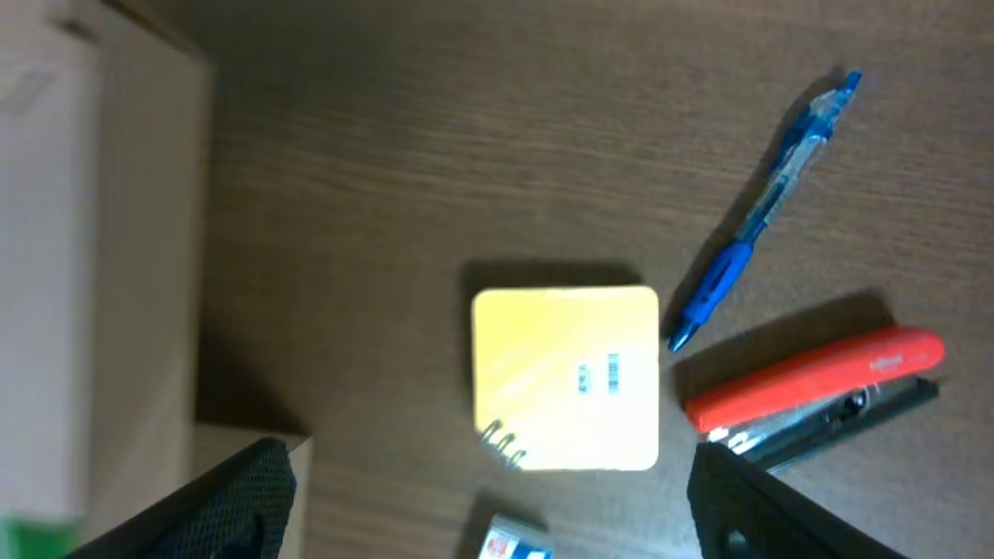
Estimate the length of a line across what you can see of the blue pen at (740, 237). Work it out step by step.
True size ≈ 14.6 cm
Edges: (670, 345), (849, 73)
Apparent size = √((849 − 670)² + (345 − 73)²) = 326 px
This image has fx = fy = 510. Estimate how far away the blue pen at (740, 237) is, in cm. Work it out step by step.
Distance = focal length × true size / apparent size = 510 × 14.6 / 326 = 22.8 cm
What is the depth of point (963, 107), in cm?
22.3
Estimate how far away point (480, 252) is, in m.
0.238
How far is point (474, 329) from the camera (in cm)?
22.0
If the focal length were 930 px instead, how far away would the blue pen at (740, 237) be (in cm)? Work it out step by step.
Distance = focal length × true size / apparent size = 930 × 14.6 / 326 = 41.7 cm
